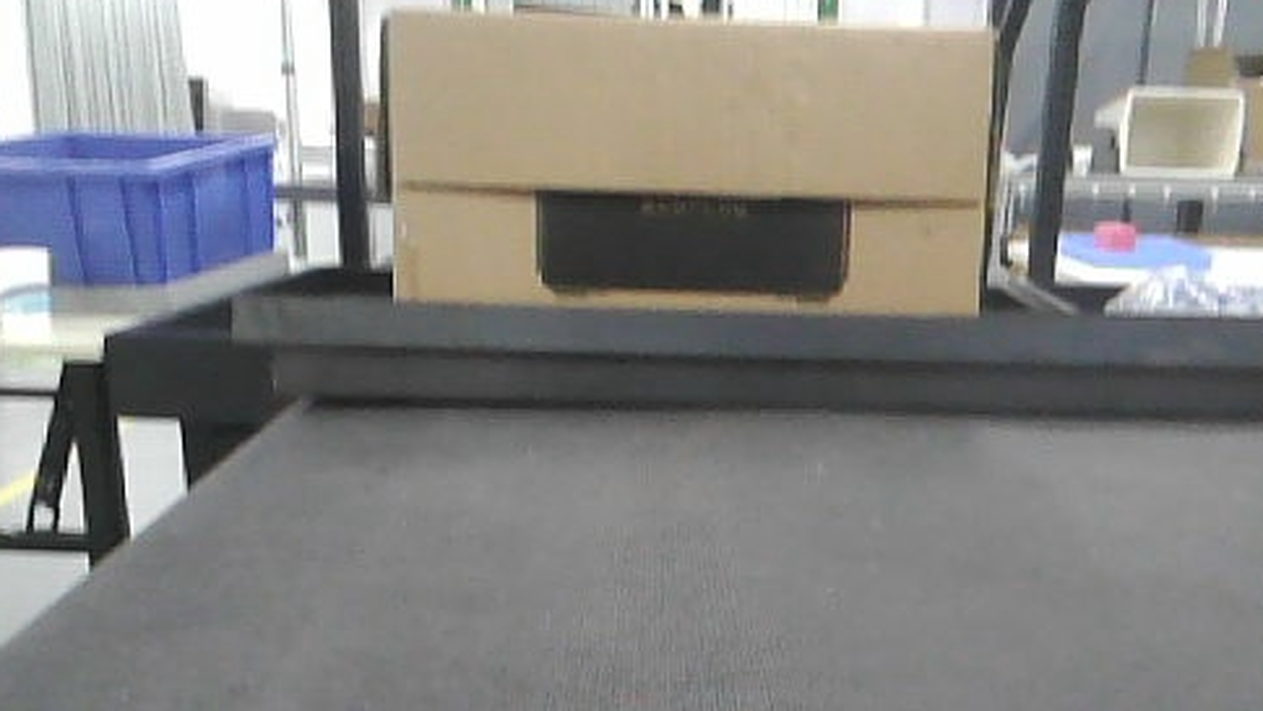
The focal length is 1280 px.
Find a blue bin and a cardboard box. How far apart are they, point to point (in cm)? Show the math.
Blue bin: pixel (92, 207), depth ≈ 145.1 cm
Cardboard box: pixel (686, 165), depth ≈ 95.6 cm
Offset across the image ≈ 67.0 cm
Depth offset = 145.1 − 95.6 = 49.5 cm
Straight-line distance = √(offset across the image² + depth offset²) = √(67.0² + 49.5²) = 83.3 cm
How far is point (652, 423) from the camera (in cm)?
94.5
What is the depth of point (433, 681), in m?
0.535
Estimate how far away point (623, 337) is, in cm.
95.8
